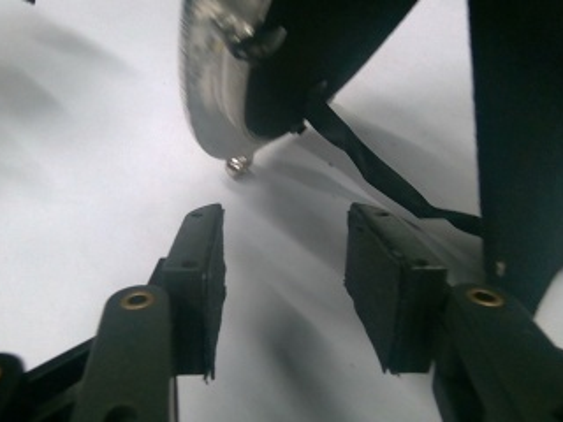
If I drew a straight line from the spot at pixel (113, 257) to the spot at pixel (479, 333), how long would it be in cm? Answer in a sentence.
Answer: The 3D distance between the spot at pixel (113, 257) and the spot at pixel (479, 333) comes to 12 centimeters.
Straight-line distance, the spot at pixel (322, 72) to the spot at pixel (498, 220) in cm? Answer in a sentence.
Answer: The estimated distance from the spot at pixel (498, 220) to the spot at pixel (322, 72) is 7 centimeters.
how much farther is the spot at pixel (358, 238) compared to the spot at pixel (479, 333)
(in cm) Answer in a sentence.
Answer: Relative to the camera, the spot at pixel (358, 238) is deeper than the spot at pixel (479, 333) by 3 centimeters.
Find the depth of the spot at pixel (113, 257). (in cm) Tell me briefly.
Answer: The depth of the spot at pixel (113, 257) is 14 centimeters.
How far into the scene is the spot at pixel (423, 289), counting from the camera in cm? Answer in a sentence.
Answer: From the viewpoint of this photo, the spot at pixel (423, 289) is 7 centimeters away.
